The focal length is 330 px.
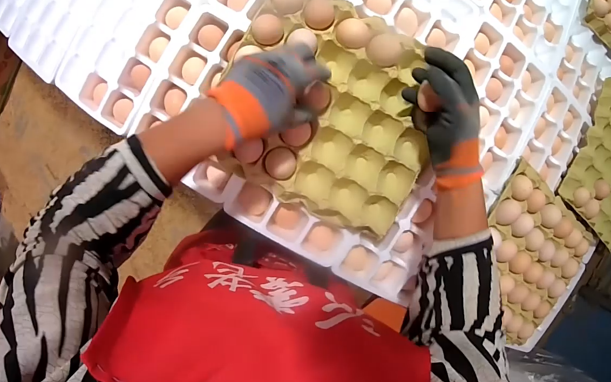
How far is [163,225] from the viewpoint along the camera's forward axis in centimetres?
137.4

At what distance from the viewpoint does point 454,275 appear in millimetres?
334

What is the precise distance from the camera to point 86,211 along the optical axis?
0.250 m

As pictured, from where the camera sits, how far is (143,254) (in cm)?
138.2

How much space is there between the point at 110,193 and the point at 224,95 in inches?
5.62

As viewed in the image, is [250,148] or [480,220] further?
[250,148]

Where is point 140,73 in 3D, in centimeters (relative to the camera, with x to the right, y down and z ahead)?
(-26.1, -17.1, 44.7)

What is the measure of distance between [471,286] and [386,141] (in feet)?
0.740

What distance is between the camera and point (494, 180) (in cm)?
49.4

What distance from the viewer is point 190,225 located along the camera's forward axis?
1338 mm

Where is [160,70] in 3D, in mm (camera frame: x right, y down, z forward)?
(-219, -170, 436)

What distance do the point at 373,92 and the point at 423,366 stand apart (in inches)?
13.16

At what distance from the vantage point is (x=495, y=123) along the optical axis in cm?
47.4

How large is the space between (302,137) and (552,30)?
524 millimetres

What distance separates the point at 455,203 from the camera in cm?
34.0

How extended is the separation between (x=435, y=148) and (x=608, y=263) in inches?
97.15

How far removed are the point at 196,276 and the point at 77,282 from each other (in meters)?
0.115

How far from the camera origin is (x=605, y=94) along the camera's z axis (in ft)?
1.460

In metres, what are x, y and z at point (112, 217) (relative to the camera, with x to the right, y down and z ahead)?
(-0.174, 0.029, 0.264)

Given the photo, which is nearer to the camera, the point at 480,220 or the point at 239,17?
the point at 480,220
